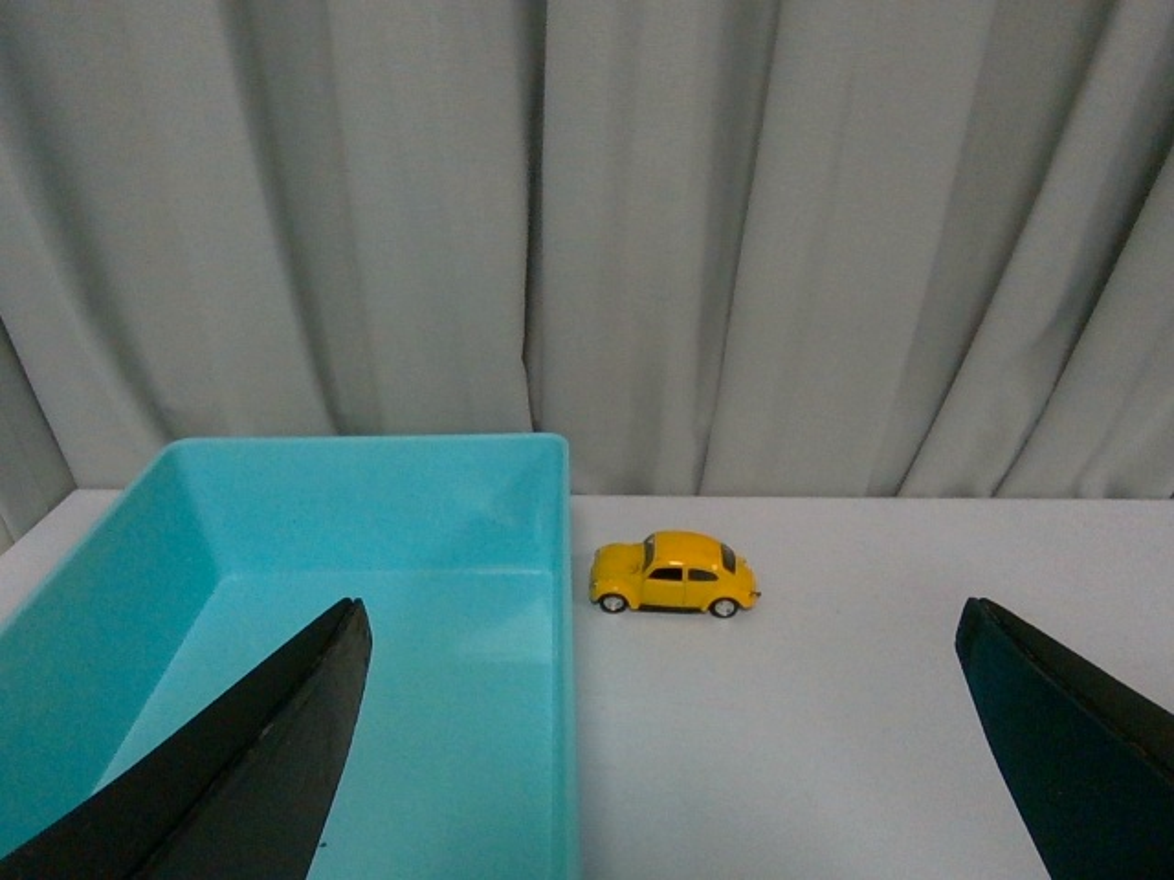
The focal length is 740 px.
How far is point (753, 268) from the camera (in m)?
0.450
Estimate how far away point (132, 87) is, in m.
0.407
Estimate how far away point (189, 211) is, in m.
0.436
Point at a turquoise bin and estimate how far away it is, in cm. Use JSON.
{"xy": [239, 539], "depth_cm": 47.2}
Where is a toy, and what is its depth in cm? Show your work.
Location: (683, 569)
Opposite edges: (591, 570), (752, 576)
Size in the image = sqrt((752 - 591)^2 + (576 - 570)^2) = 161 px
Actual size ≈ 10.0 cm
Distance from the camera = focal length * actual size / size in the image = 740 * 10.0 / 161 = 46.0 cm
